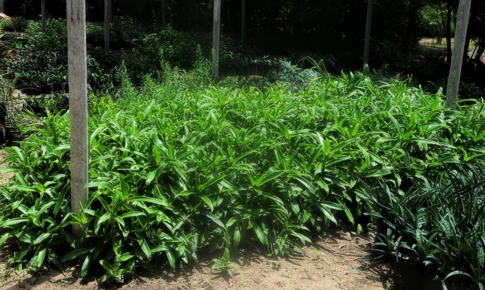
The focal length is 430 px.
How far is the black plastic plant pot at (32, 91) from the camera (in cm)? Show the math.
Opposite edges: (25, 91), (41, 91)
Physical span ~ 27.0 cm
Span in pixels = 41 - 25 = 16 px
Depth = focal length * physical span / span in pixels = 430 * 27.0 / 16 = 725.6 cm
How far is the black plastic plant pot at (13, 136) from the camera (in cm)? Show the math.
Opposite edges: (12, 127), (12, 146)
Physical span ~ 22.2 cm
Span in pixels = 146 - 127 = 19 px
Depth = focal length * physical span / span in pixels = 430 * 22.2 / 19 = 502.4 cm
